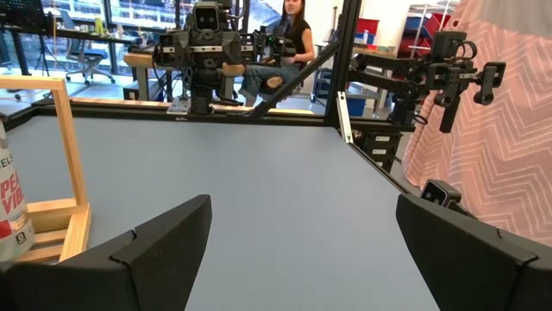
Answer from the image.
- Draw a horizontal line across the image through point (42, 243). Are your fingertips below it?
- No.
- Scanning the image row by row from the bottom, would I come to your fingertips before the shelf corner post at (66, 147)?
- Yes.
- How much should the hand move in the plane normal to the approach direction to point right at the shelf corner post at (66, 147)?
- You'd move 24.1 cm left and 3.6 cm down.
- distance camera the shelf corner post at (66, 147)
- Close to 30.0 cm.
